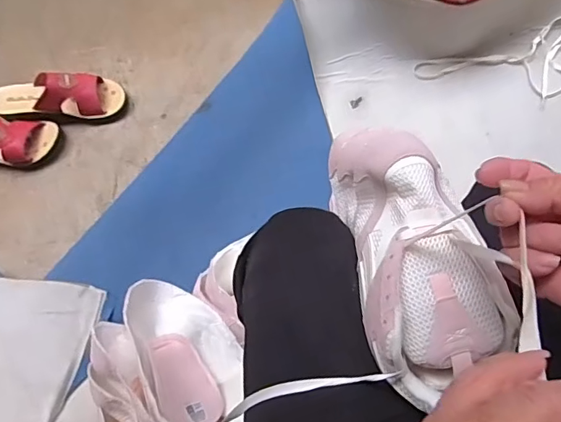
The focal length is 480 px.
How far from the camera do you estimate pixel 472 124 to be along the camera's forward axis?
836mm

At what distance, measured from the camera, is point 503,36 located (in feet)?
2.73

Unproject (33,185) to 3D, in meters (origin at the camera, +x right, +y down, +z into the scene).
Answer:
(-0.424, -0.040, 0.962)

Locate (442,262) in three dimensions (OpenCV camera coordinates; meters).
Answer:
(0.128, 0.040, 0.353)

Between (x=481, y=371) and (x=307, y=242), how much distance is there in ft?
0.81

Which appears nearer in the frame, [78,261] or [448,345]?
[448,345]

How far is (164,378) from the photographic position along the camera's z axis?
57.0 cm

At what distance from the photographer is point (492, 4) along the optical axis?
815mm

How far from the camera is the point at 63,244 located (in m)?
0.93

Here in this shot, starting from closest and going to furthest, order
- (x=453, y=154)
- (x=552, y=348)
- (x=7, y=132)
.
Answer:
(x=552, y=348), (x=453, y=154), (x=7, y=132)

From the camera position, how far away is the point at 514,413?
13.9cm

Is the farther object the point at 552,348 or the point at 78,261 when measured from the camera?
the point at 78,261

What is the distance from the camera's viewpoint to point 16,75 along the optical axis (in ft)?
3.45

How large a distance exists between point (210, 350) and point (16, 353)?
375mm

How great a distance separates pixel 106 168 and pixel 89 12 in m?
0.35

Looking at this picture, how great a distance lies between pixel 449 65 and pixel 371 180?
22.88 inches

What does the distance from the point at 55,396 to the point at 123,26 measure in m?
0.70

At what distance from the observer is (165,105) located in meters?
0.96

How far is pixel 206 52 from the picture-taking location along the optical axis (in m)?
0.97

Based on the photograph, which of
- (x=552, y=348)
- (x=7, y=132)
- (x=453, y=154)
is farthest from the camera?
(x=7, y=132)

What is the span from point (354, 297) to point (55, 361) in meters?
0.63

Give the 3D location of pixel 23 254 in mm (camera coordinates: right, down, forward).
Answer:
(-428, 80, 926)

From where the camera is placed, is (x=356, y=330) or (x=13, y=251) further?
(x=13, y=251)
